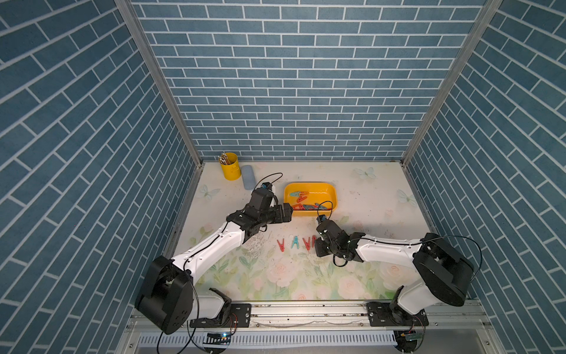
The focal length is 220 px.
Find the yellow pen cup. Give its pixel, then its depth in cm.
(232, 171), 107.7 cm
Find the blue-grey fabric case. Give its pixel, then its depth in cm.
(249, 178), 112.5 cm
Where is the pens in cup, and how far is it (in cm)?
(223, 159), 100.0 cm
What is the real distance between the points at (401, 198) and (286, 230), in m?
0.599
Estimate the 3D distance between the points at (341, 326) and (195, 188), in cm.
89.8
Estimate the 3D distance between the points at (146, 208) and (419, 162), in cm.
129.0
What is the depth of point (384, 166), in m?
1.229
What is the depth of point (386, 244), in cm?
56.2
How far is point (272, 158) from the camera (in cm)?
126.8
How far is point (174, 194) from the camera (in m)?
1.028
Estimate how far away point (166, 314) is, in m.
0.408
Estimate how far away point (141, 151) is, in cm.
80.1
